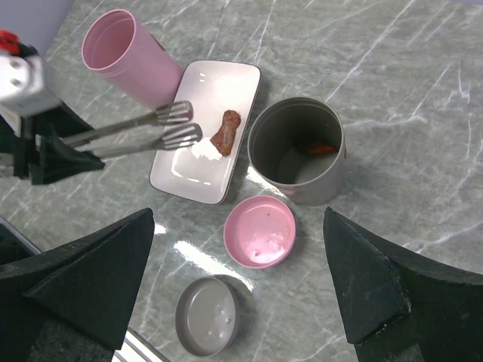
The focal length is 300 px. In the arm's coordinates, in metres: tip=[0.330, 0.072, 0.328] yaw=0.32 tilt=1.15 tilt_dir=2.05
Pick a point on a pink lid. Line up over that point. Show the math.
Pink lid: at (258, 230)
Where the gripper would land: (315, 241)
Error right in the image ~ -0.086 m
Error up in the image ~ 0.018 m
Image right, in the arm's axes = (cos(yaw), sin(yaw)) = (cos(0.32), sin(0.32)) = (0.949, 0.315)
Image up, in the arm's axes = (-sin(yaw), cos(yaw)) = (-0.315, 0.949)
Move = error right * image right + error up * image up = -0.086 * (0.949, 0.315) + 0.018 * (-0.315, 0.949) = (-0.087, -0.010) m
Goal = tip + move = (0.330, 0.072) + (-0.087, -0.010) = (0.243, 0.062) m
Length of the move = sqrt((-0.087)**2 + (-0.010)**2) = 0.088 m
Lined up before moving (within 0.02 m)? 0.088 >= 0.02, so no
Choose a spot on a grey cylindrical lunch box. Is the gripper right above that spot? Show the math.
Grey cylindrical lunch box: at (298, 151)
Where the gripper would land: (315, 241)
Error right in the image ~ -0.018 m
Error up in the image ~ 0.140 m
Image right, in the arm's axes = (cos(yaw), sin(yaw)) = (cos(0.32), sin(0.32)) = (0.949, 0.315)
Image up, in the arm's axes = (-sin(yaw), cos(yaw)) = (-0.315, 0.949)
Move = error right * image right + error up * image up = -0.018 * (0.949, 0.315) + 0.140 * (-0.315, 0.949) = (-0.061, 0.127) m
Goal = tip + move = (0.330, 0.072) + (-0.061, 0.127) = (0.269, 0.199) m
Length of the move = sqrt((-0.061)**2 + 0.127**2) = 0.141 m
Lined up (within 0.02 m)? 0.141 >= 0.02, so no
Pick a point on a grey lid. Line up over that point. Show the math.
Grey lid: at (207, 315)
Where the gripper would land: (315, 241)
Error right in the image ~ -0.169 m
Error up in the image ~ -0.114 m
Image right, in the arm's axes = (cos(yaw), sin(yaw)) = (cos(0.32), sin(0.32)) = (0.949, 0.315)
Image up, in the arm's axes = (-sin(yaw), cos(yaw)) = (-0.315, 0.949)
Move = error right * image right + error up * image up = -0.169 * (0.949, 0.315) + (-0.114) * (-0.315, 0.949) = (-0.124, -0.161) m
Goal = tip + move = (0.330, 0.072) + (-0.124, -0.161) = (0.206, -0.089) m
Length of the move = sqrt((-0.124)**2 + (-0.161)**2) = 0.203 m
Lined up before moving (within 0.02 m)? 0.203 >= 0.02, so no
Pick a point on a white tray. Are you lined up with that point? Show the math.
White tray: at (188, 177)
Where the gripper would land: (315, 241)
Error right in the image ~ -0.208 m
Error up in the image ~ 0.110 m
Image right, in the arm's axes = (cos(yaw), sin(yaw)) = (cos(0.32), sin(0.32)) = (0.949, 0.315)
Image up, in the arm's axes = (-sin(yaw), cos(yaw)) = (-0.315, 0.949)
Move = error right * image right + error up * image up = -0.208 * (0.949, 0.315) + 0.110 * (-0.315, 0.949) = (-0.232, 0.039) m
Goal = tip + move = (0.330, 0.072) + (-0.232, 0.039) = (0.098, 0.111) m
Length of the move = sqrt((-0.232)**2 + 0.039**2) = 0.235 m
Lined up (within 0.02 m)? 0.235 >= 0.02, so no
